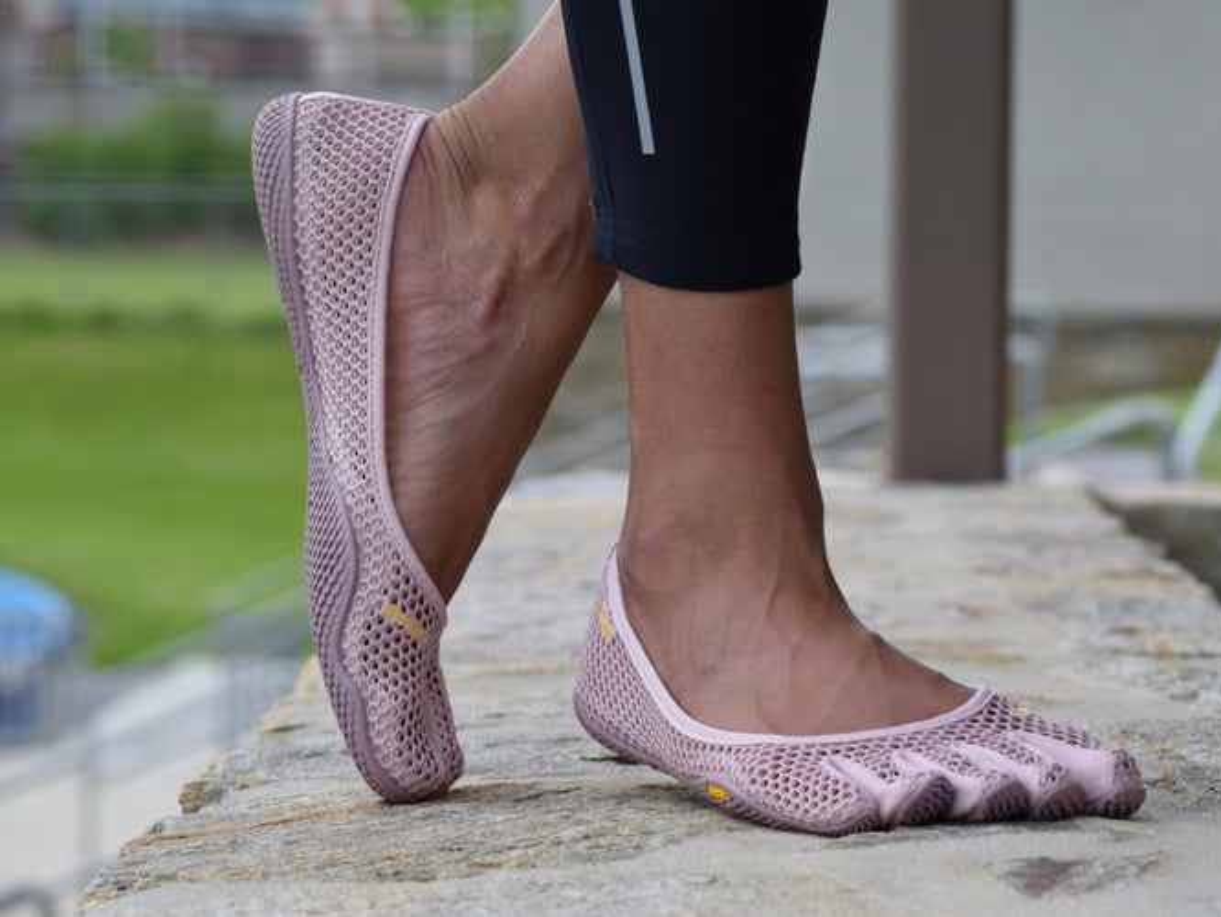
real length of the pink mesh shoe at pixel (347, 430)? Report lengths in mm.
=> 240 millimetres
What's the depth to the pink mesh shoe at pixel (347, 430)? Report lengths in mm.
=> 1031 millimetres
